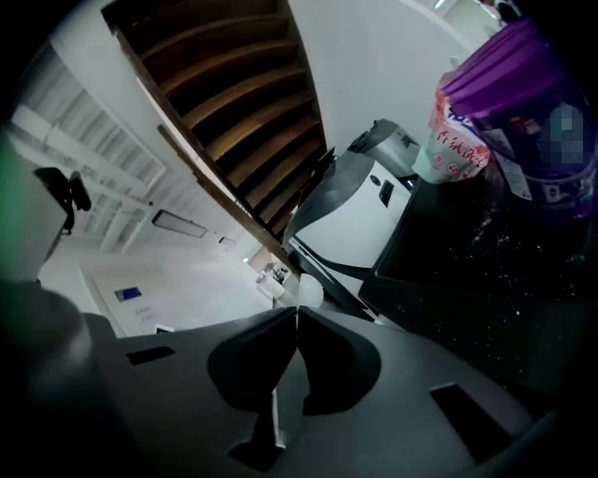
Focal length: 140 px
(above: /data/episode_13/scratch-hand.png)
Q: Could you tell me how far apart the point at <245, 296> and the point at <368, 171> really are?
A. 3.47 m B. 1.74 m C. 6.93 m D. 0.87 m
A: A.
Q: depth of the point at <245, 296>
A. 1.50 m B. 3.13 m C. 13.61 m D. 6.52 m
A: B.
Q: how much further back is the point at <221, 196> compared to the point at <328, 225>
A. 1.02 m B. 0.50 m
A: A.
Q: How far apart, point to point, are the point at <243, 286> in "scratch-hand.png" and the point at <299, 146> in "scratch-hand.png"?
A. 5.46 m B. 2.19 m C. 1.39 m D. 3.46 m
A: D.
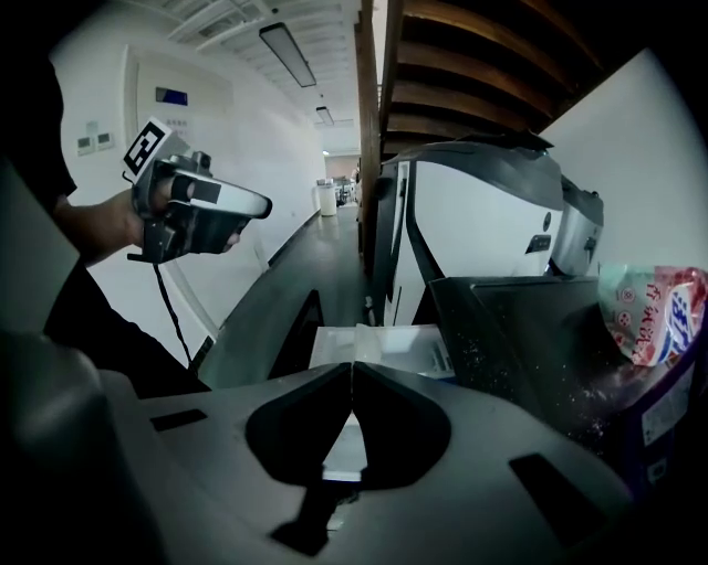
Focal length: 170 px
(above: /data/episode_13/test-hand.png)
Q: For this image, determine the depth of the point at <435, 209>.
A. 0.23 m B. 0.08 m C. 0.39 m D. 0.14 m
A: C.
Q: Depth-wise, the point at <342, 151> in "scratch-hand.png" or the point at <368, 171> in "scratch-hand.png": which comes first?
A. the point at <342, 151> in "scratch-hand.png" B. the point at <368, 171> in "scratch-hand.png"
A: B.
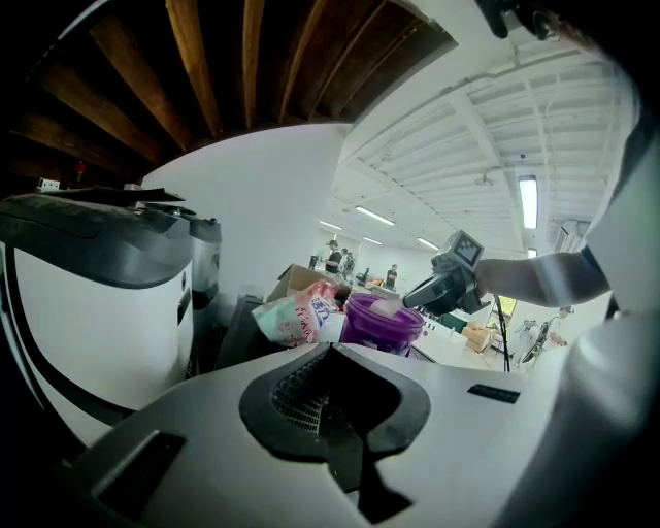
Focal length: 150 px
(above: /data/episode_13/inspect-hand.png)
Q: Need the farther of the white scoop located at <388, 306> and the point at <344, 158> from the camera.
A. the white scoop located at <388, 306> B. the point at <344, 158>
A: B.
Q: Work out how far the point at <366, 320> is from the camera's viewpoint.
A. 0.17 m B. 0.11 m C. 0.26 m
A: C.
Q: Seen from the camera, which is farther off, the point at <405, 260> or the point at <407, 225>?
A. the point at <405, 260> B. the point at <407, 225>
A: A.
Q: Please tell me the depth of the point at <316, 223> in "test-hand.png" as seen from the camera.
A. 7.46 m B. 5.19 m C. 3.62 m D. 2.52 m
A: C.
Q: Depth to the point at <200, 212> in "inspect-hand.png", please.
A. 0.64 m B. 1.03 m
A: B.
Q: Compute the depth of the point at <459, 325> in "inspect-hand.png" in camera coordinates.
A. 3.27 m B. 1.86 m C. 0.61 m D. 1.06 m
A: A.
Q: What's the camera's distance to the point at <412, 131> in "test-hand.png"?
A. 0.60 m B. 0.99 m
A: B.
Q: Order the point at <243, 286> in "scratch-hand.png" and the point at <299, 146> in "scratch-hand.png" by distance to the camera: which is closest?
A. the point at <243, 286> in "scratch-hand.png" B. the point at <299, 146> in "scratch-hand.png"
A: B.
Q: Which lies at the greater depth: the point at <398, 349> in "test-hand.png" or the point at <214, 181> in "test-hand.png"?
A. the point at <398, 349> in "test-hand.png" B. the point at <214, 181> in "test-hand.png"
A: A.
